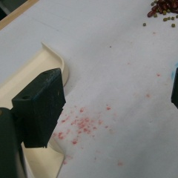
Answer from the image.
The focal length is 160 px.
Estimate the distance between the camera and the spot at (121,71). That's 20.1 centimeters.
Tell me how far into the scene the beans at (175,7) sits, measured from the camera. The depth is 21.8 centimeters.
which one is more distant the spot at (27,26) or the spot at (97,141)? the spot at (27,26)
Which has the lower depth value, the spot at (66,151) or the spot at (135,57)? Closer: the spot at (66,151)
